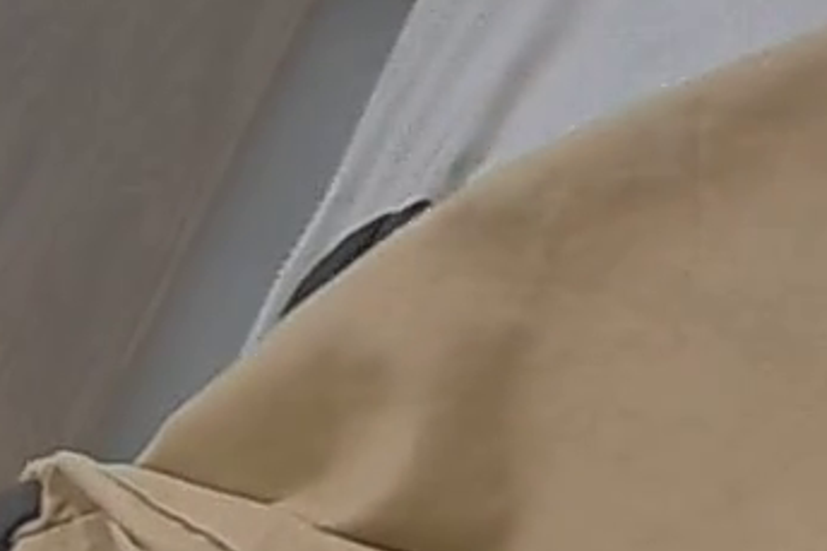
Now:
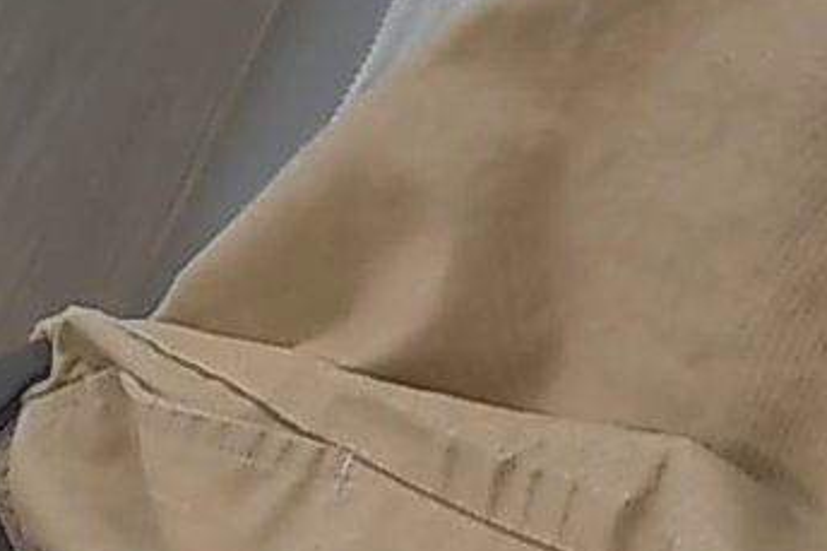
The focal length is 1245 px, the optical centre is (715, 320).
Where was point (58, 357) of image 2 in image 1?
[48, 499]
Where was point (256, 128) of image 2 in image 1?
[226, 238]
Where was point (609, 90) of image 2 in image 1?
[574, 302]
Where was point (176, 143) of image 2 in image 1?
[148, 252]
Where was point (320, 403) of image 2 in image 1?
out of view
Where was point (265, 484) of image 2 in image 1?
out of view
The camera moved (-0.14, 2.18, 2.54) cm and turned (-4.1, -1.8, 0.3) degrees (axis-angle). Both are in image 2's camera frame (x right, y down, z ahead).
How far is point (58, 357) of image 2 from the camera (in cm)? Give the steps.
In image 1: (48, 499)
Lens distortion: too large to triangulate
Depth by eye ≈ 34.1 cm
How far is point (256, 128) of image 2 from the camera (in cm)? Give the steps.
In image 1: (226, 238)
Lens distortion: too large to triangulate
Depth by eye ≈ 110.2 cm
